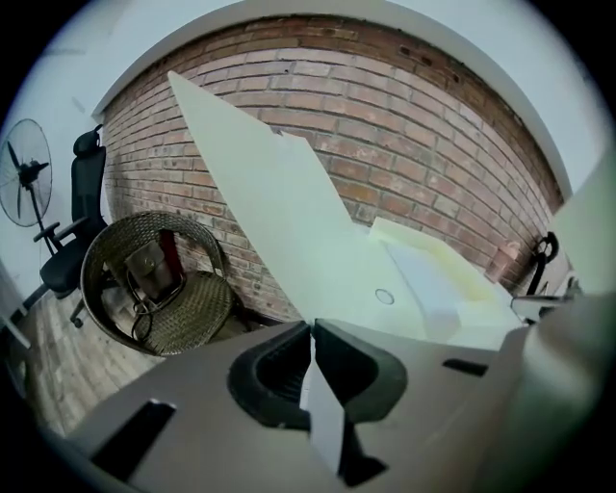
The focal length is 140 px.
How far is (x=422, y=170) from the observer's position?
35.1 centimetres

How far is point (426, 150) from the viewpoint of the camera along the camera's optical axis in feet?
1.049

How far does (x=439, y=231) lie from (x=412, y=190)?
0.196 metres

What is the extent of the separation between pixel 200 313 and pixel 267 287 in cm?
31.3

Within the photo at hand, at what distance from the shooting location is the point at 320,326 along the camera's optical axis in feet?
0.311

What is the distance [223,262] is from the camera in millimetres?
640

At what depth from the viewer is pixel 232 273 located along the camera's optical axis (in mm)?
669

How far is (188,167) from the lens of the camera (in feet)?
1.461

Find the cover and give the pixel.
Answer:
(280, 220)

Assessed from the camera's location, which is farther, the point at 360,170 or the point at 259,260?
the point at 259,260

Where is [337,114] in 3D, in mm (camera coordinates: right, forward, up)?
(75, 323, 379)

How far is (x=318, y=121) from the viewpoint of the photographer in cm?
34.1

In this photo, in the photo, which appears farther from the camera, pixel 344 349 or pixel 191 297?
pixel 191 297

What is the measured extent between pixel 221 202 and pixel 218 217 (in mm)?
66

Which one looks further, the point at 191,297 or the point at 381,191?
the point at 191,297

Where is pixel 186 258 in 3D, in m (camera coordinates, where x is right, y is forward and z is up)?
(-0.715, 0.676, -0.067)

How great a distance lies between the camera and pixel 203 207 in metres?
0.520

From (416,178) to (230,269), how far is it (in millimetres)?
842
